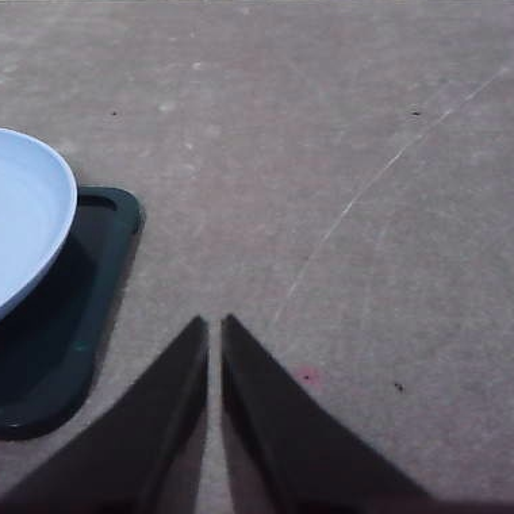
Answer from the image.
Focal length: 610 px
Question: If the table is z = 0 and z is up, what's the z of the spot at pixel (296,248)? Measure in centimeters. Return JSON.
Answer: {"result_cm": 0}

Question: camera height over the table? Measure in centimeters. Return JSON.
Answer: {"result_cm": 21}

